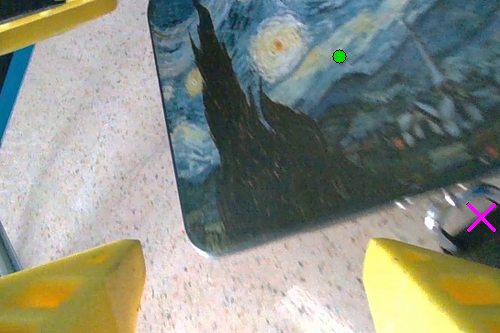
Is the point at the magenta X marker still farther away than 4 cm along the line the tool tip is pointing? no
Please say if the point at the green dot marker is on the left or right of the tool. right
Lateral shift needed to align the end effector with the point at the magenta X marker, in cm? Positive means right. +7.7
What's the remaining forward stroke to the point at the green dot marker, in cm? 3.8
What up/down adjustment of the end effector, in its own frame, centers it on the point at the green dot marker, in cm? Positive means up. +4.3
